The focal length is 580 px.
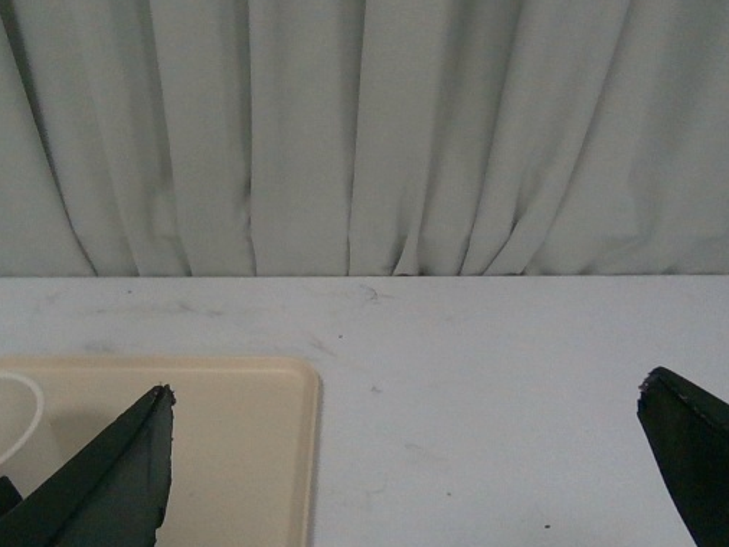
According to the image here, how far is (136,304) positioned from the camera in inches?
22.73

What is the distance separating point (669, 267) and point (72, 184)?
2.064 ft

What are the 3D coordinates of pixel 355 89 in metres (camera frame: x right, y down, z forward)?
(-0.009, -0.161, 0.498)

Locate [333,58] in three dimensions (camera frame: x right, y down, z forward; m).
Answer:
(-0.026, -0.181, 0.476)

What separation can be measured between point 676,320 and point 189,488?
0.477 metres

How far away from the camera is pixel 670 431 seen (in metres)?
0.095

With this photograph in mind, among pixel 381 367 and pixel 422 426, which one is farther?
pixel 381 367

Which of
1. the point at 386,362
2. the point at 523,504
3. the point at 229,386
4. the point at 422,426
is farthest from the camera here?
the point at 386,362

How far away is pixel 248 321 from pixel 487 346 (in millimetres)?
229

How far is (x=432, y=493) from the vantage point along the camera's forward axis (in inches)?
15.63

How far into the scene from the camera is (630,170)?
0.550 metres

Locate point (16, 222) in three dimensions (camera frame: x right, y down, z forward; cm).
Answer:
(-35.1, -5.2, 55.8)

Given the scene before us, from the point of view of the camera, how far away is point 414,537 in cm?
36.8

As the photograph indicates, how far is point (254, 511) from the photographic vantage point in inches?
14.82

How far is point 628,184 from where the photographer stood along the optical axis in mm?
560

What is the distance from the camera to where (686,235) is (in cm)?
59.8

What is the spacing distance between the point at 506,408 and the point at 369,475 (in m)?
0.131

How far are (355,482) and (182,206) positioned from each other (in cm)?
30.9

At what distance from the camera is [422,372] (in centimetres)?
50.3

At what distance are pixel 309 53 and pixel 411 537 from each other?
373 mm

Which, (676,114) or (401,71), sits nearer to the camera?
(401,71)

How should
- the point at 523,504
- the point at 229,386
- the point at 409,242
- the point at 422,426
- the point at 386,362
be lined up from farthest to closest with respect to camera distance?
the point at 409,242 > the point at 386,362 > the point at 229,386 > the point at 422,426 > the point at 523,504

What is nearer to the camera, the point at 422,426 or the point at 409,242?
the point at 422,426
